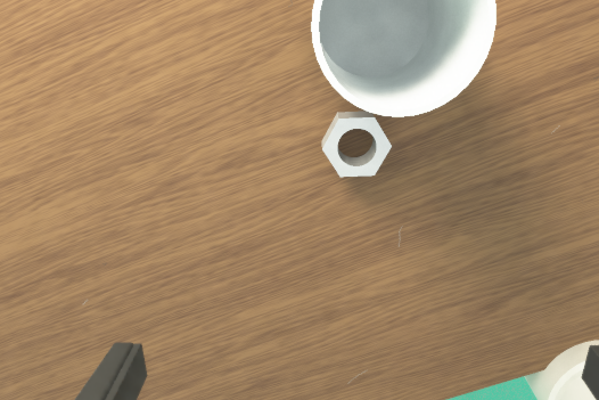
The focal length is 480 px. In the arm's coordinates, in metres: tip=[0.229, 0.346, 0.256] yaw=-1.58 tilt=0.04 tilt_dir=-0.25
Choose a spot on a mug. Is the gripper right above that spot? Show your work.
Mug: pixel (395, 15)
Going straight down, the gripper lands at: (332, 139)
Gap right in the image ~ 0.039 m
Gap up in the image ~ 0.073 m
Image right, in the arm's axes = (cos(yaw), sin(yaw)) = (cos(-1.58), sin(-1.58)) = (-0.009, -1.000)
Image up, in the arm's axes = (-sin(yaw), cos(yaw)) = (1.000, -0.009)
Move = gap right * image right + gap up * image up = 0.039 * (-0.009, -1.000) + 0.073 * (1.000, -0.009) = (0.073, -0.040) m
Goal = tip + move = (0.229, 0.346) + (0.073, -0.040) = (0.302, 0.306) m
Distance to move = sqrt(0.073**2 + (-0.040)**2) = 0.083 m
Lined up (within 0.02 m)? 0.083 >= 0.02, so no
